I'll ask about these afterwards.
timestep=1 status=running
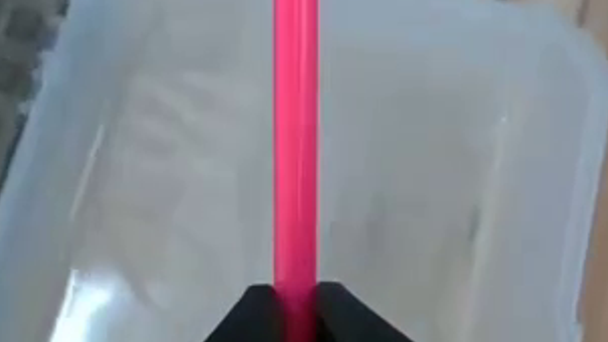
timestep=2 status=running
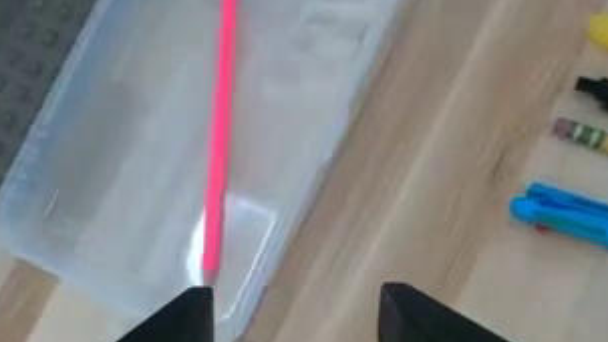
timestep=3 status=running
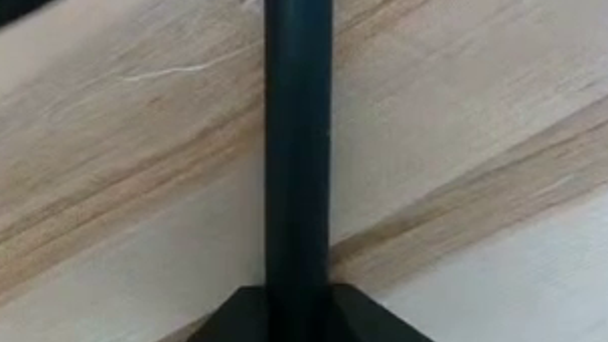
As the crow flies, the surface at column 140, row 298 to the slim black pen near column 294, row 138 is 0.038 metres.
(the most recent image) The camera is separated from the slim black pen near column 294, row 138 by 0.095 metres.
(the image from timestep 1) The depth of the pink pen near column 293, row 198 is 0.101 metres.
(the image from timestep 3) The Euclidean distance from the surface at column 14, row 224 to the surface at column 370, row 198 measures 0.058 metres.
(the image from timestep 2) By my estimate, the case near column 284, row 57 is 0.329 metres from the camera.
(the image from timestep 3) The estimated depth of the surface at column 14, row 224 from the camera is 0.103 metres.
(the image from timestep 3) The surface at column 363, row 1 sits 0.099 metres from the camera.
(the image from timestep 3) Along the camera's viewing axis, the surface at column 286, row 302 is 0.097 metres out.
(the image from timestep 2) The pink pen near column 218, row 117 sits 0.318 metres from the camera.
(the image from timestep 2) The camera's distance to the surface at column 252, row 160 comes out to 0.319 metres.
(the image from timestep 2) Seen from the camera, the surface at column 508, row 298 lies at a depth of 0.287 metres.
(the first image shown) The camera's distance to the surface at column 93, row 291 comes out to 0.172 metres.
